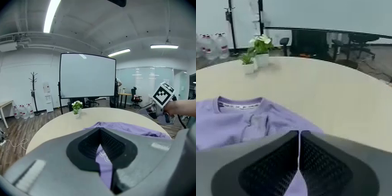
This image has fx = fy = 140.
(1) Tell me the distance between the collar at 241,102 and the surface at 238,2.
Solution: approx 114.7 inches
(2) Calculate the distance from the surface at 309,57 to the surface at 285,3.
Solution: Approximately 27.9 inches.
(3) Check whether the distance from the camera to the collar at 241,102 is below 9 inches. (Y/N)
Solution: N
